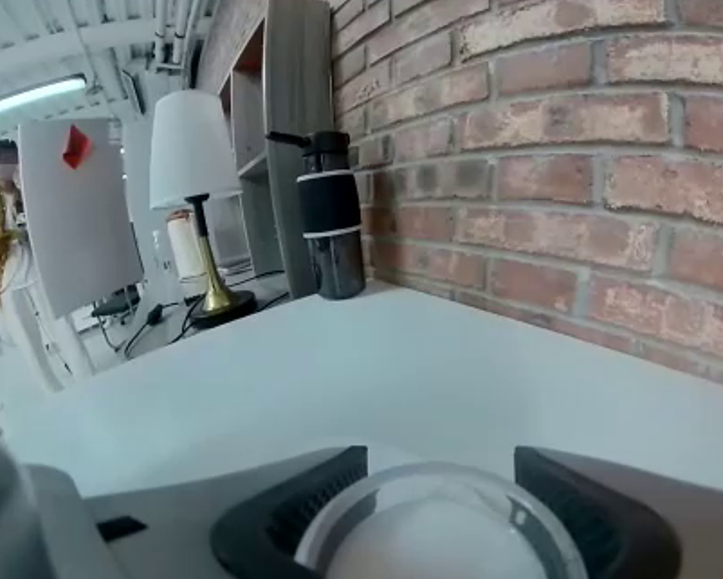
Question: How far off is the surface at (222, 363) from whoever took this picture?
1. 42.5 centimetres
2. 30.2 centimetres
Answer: 2.

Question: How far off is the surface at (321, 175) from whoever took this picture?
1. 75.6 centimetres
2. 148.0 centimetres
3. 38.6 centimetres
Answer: 3.

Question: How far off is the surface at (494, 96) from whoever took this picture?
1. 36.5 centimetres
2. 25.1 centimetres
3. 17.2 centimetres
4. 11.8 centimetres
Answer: 2.

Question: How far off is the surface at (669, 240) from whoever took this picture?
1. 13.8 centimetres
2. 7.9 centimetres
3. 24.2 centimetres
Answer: 1.

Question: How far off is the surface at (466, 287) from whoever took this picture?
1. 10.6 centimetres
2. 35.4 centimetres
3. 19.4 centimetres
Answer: 2.

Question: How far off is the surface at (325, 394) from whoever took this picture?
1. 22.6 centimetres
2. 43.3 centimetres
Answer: 1.

